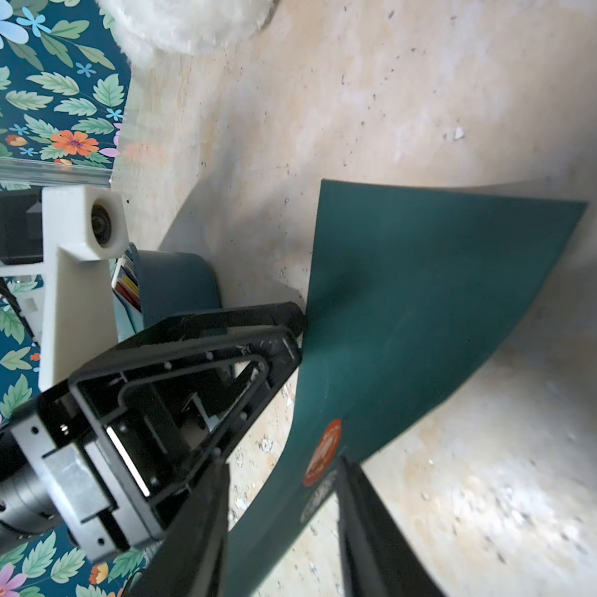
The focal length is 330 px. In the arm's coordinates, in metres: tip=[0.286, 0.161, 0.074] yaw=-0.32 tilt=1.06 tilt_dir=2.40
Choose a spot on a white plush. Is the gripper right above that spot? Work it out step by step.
White plush: pixel (169, 26)
Going straight down, the gripper lands at: (416, 425)
Error right in the image: about -0.104 m
Error up in the image: about 0.168 m
Image right, in the arm's axes = (cos(yaw), sin(yaw)) = (cos(-0.32), sin(-0.32)) = (0.949, -0.315)
Image up, in the arm's axes = (-sin(yaw), cos(yaw)) = (0.315, 0.949)
Move = error right * image right + error up * image up = -0.104 * (0.949, -0.315) + 0.168 * (0.315, 0.949) = (-0.046, 0.192) m
New position = tip + move = (0.286, 0.161) + (-0.046, 0.192) = (0.240, 0.353) m
Length of the move = sqrt((-0.046)^2 + 0.192^2) = 0.197 m
Lined up (within 0.02 m)? 0.197 >= 0.02, so no
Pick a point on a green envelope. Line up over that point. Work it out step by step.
Green envelope: pixel (432, 264)
Going straight down, the gripper lands at: (416, 425)
Error right in the image: about 0.005 m
Error up in the image: about 0.058 m
Image right, in the arm's axes = (cos(yaw), sin(yaw)) = (cos(-0.32), sin(-0.32)) = (0.949, -0.315)
Image up, in the arm's axes = (-sin(yaw), cos(yaw)) = (0.315, 0.949)
Move = error right * image right + error up * image up = 0.005 * (0.949, -0.315) + 0.058 * (0.315, 0.949) = (0.023, 0.053) m
New position = tip + move = (0.286, 0.161) + (0.023, 0.053) = (0.309, 0.214) m
Length of the move = sqrt(0.023^2 + 0.053^2) = 0.058 m
Lined up before moving (within 0.02 m)? 0.058 >= 0.02, so no
